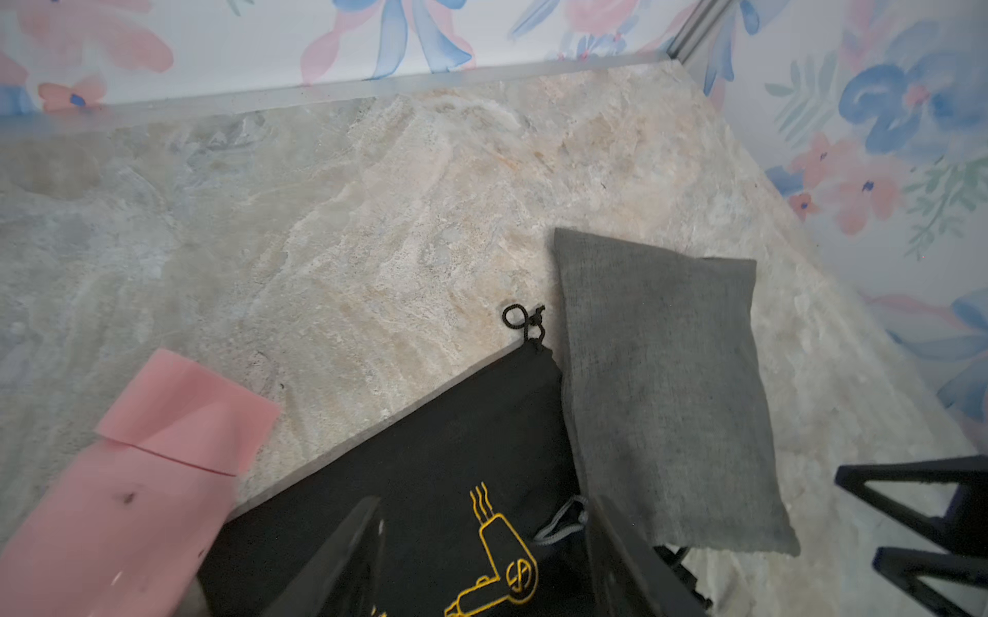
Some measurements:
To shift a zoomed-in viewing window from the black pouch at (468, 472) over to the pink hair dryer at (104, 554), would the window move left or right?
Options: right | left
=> left
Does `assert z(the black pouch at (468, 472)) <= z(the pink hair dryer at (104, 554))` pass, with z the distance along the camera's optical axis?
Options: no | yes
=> no
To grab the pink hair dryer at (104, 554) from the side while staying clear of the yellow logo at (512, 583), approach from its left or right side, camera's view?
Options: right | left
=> left
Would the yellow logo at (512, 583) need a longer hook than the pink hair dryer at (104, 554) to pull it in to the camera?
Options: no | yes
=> yes
